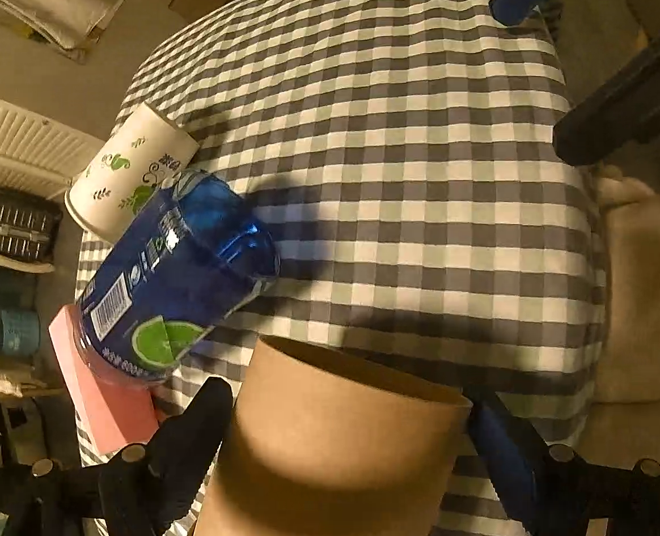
Query: Need to know the nearer one: pixel (356, 273) or pixel (265, 416).
Result: pixel (265, 416)
Query: Pixel (265, 416) and pixel (356, 273): distance, in cm?
Result: 8.4
Query: What depth would a depth sensor at the camera report for pixel (87, 288), in cm?
Result: 15.0
Query: Estimate the true distance between pixel (191, 52) and pixel (406, 195). (in cm)
Result: 25.9
Query: Tell me the distance between the camera and pixel (420, 163). (in cm)
Result: 14.8
